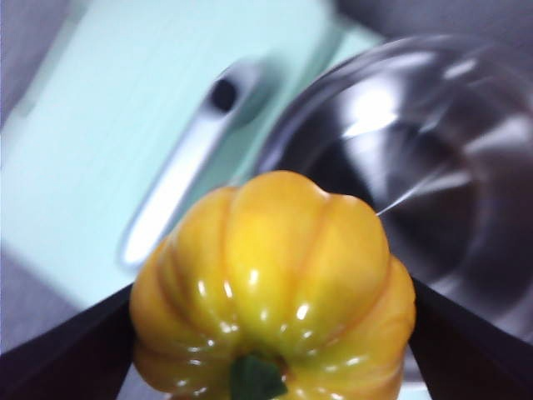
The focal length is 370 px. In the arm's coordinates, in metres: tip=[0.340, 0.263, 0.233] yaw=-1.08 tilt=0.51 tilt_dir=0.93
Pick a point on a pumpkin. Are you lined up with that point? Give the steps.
Pumpkin: at (274, 287)
Spot straight below the gripper: (276, 289)
Offset right in the picture ≈ 0.009 m
Offset up in the picture ≈ 0.006 m
Picture right, in the arm's axes = (cos(yaw), sin(yaw)) = (cos(-1.08), sin(-1.08)) = (0.471, -0.882)
Picture up, in the arm's axes = (-sin(yaw), cos(yaw)) = (0.882, 0.471)
Move = offset right * picture right + offset up * picture up = 0.009 * (0.471, -0.882) + 0.006 * (0.882, 0.471) = (0.010, -0.005) m
Goal = tip + move = (0.340, 0.263) + (0.010, -0.005) = (0.350, 0.258) m
Length of the move = sqrt(0.010^2 + (-0.005)^2) = 0.011 m
Lined up (within 0.02 m)? 0.011 < 0.02, so yes
